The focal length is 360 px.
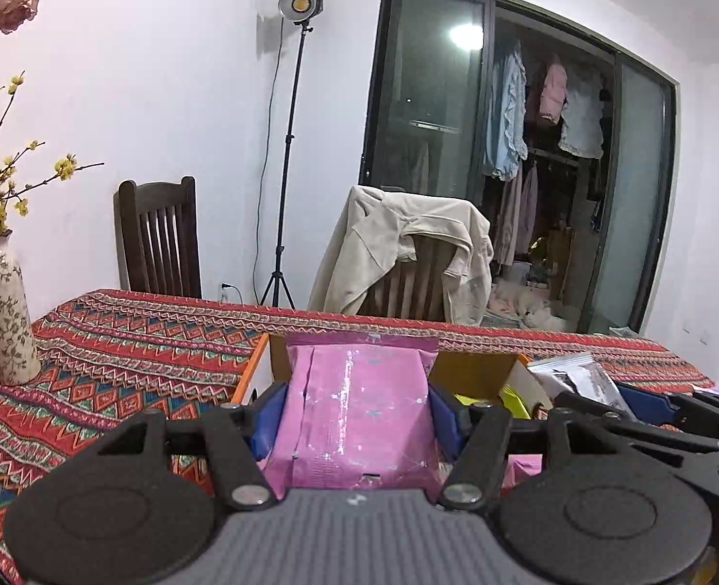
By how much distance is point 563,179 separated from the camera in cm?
329.6

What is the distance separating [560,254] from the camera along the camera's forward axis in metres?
3.588

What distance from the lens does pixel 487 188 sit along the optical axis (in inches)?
121.17

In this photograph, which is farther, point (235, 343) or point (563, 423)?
point (235, 343)

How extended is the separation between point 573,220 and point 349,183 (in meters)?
2.975

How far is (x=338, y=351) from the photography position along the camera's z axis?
6.21 inches

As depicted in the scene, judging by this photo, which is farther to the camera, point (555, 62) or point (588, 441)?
point (555, 62)

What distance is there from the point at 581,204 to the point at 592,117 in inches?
47.59

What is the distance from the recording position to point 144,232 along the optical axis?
0.785 m

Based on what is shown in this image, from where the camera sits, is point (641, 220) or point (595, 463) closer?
point (595, 463)

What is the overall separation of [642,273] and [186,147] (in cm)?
296.9

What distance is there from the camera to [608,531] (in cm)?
3.9

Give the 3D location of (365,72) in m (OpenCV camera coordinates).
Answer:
(0.032, -1.166, 1.676)

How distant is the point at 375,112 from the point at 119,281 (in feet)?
5.138

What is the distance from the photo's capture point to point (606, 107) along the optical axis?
230.3 centimetres

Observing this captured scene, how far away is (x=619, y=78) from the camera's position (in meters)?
1.693

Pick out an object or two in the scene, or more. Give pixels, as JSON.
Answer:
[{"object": "flowered vase", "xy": [4, 311]}]

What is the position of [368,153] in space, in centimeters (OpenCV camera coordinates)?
(5.0, -75.0, 186.3)
